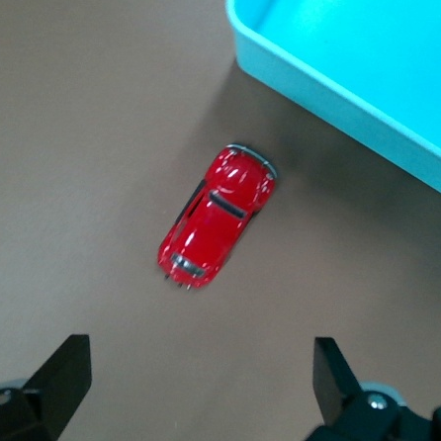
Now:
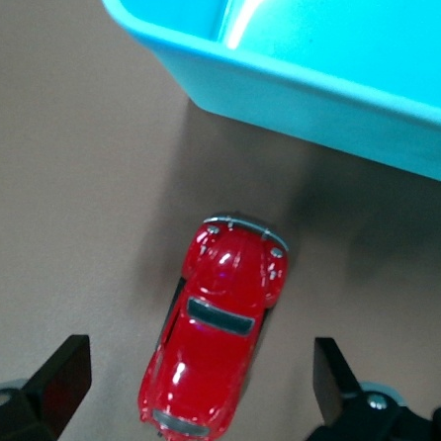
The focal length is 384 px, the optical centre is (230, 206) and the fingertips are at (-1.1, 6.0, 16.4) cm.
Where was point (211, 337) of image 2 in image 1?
[219, 215]
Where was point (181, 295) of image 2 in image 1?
[203, 189]
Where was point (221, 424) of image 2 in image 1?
[209, 275]
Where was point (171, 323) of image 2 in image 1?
[195, 203]
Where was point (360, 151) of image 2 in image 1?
[340, 125]
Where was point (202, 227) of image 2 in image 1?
[225, 149]
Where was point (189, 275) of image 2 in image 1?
[210, 177]
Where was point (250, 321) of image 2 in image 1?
[244, 213]
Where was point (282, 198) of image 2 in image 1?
[281, 143]
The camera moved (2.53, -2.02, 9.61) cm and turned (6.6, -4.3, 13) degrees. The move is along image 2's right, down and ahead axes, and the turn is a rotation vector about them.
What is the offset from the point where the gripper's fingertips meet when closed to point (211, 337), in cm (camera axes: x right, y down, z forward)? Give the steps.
Same point in image 1: (219, 215)
Lens distortion: small
Corrected for the turn = (219, 215) rotated by (-6.6, 4.3, -13) degrees = (255, 258)
Disparity in y = 258 − 337 = -79 px
Pixels from centre = 258 − 206 = 52 px
Depth = (focal length × move down − pixels from centre × move ahead) / disparity = (384 × (-2.02) − 52 × 9.61) / (-79) = (-775.68 − 499.72) / (-79) = -1275.4 / (-79) = 16.1 cm
Right of the camera = (x − centre x) × depth / focal length = (211 − 230) × 16.1 / 384 = -0.8 cm
Down from the camera = (y − centre y) × depth / focal length = (337 − 206) × 16.1 / 384 = 5.5 cm
Offset = (right, down, depth) − fingertips = (-0.8, 5.5, 16.1) − (-1.1, 6.0, 16.4) = (0.3, -0.5, -0.3) cm
Between the fingers? yes
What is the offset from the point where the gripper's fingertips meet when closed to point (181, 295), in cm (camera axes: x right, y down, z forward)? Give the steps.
Same point in image 1: (203, 189)
Lens distortion: small
Corrected for the turn = (203, 189) rotated by (-6.6, 4.3, -13) degrees = (233, 236)
Disparity in y = 236 − 295 = -59 px
Pixels from centre = 236 − 206 = 30 px
Depth = (focal length × move down − pixels from centre × move ahead) / disparity = (384 × (-2.02) − 30 × 9.61) / (-59) = (-775.68 − 288.3) / (-59) = -1063.98 / (-59) = 18.0 cm
Right of the camera = (x − centre x) × depth / focal length = (181 − 230) × 18.0 / 384 = -2.3 cm
Down from the camera = (y − centre y) × depth / focal length = (295 − 206) × 18.0 / 384 = 4.2 cm
Offset = (right, down, depth) − fingertips = (-2.3, 4.2, 18.0) − (-1.1, 6.0, 16.4) = (-1.2, -1.8, 1.6) cm
Between the fingers? no
